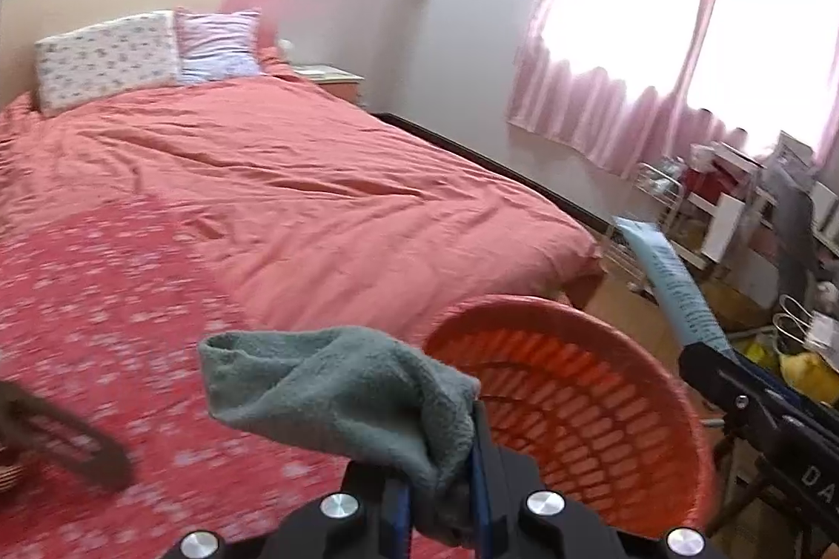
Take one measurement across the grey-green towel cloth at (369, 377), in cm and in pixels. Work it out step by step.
Physical span ≈ 3.0 cm
Edge pixels: (328, 453), (392, 337)
Span in pixels = √((392 - 328)² + (453 - 337)²) = 132 px
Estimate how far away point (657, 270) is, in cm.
19.3
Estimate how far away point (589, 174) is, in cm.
239.7
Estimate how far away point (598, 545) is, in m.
0.062
